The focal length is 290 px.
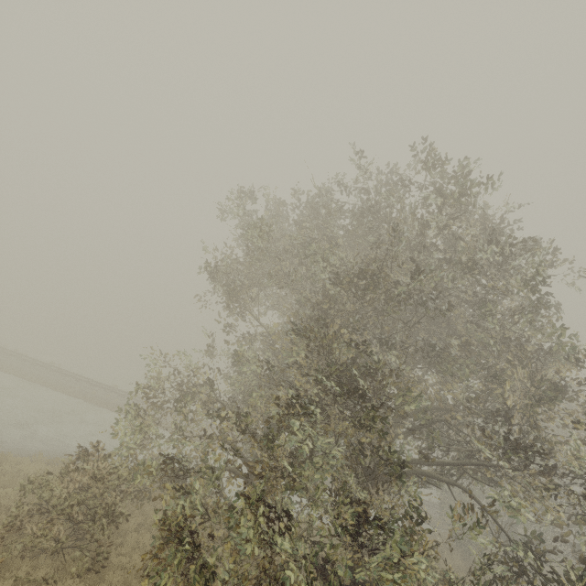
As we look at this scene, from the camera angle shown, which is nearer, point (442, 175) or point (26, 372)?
point (442, 175)

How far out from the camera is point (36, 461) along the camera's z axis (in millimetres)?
13133

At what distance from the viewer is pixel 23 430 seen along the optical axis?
53.6 ft

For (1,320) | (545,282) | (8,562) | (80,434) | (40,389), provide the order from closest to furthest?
(545,282) → (8,562) → (80,434) → (40,389) → (1,320)

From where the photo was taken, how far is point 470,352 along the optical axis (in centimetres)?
857

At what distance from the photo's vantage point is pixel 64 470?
9742 mm

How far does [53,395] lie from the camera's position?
2433 cm

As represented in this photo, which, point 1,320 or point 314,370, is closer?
point 314,370

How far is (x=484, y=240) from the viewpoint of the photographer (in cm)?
863

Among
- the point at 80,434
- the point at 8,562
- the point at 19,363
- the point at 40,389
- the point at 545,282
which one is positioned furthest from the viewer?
the point at 19,363

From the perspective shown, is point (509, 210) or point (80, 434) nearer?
point (509, 210)

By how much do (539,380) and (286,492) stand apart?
7.47 m

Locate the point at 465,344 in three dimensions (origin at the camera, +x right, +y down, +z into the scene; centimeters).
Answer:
(514, 154, 873)

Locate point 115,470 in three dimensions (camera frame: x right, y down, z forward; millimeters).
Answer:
(-5537, 5537, 9156)

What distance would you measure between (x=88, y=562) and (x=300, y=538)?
6377 mm

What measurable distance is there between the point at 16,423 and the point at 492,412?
77.4ft

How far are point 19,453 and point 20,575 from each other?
8924 mm

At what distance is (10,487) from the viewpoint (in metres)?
10.8

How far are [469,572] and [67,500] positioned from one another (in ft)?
36.6
